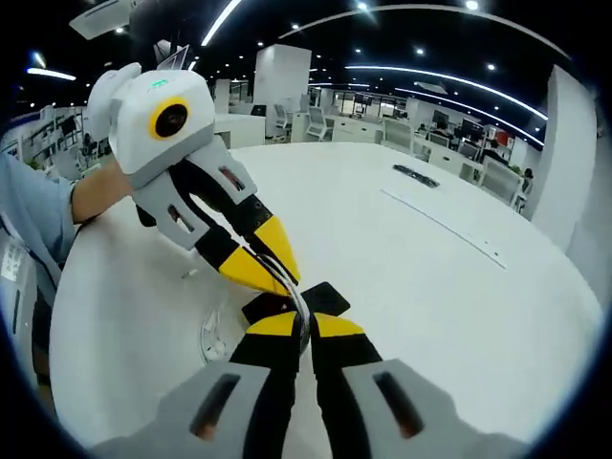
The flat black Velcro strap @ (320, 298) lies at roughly 16.8 centimetres from the camera.
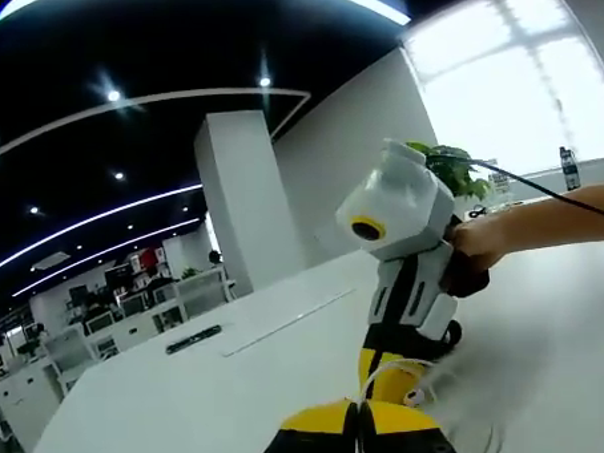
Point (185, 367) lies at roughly 42.6 centimetres from the camera.
